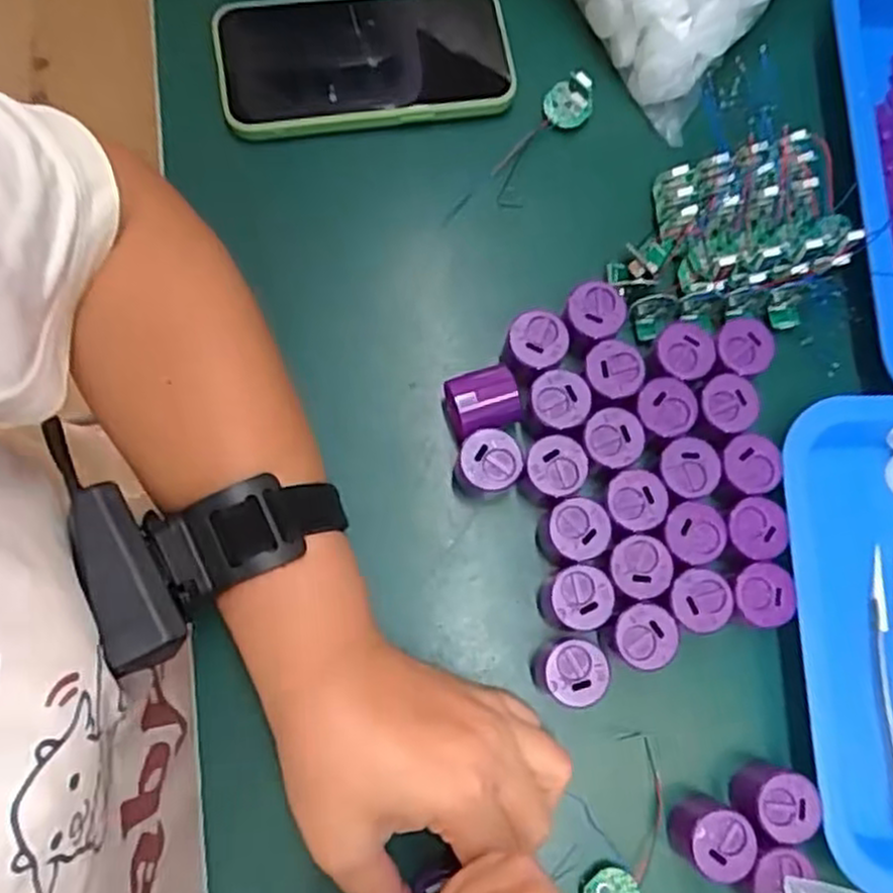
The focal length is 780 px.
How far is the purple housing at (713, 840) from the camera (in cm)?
33.9
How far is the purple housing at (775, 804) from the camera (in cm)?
34.4
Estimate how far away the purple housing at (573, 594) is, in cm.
35.3
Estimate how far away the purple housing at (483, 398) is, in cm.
36.9
